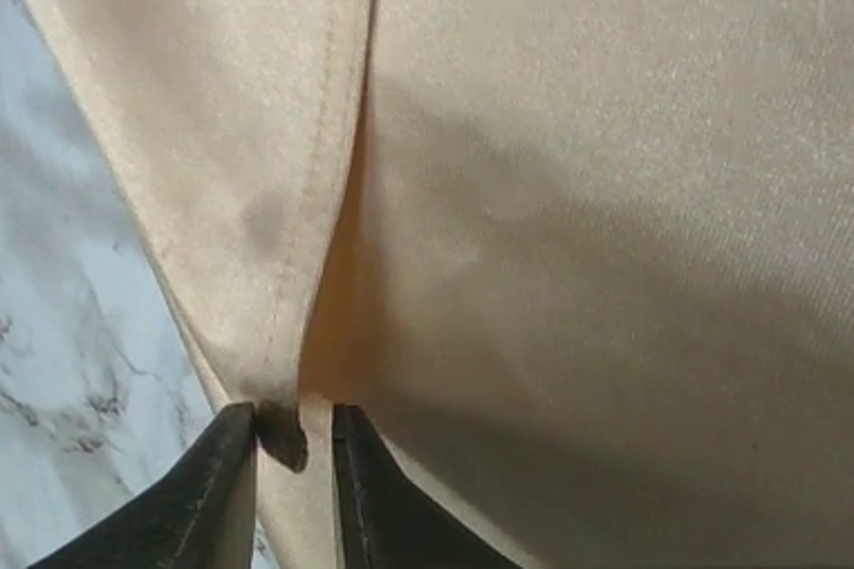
Query: my fingertips and the cloth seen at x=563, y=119: how far apart? Answer in inches. Round it.
Result: 3 inches
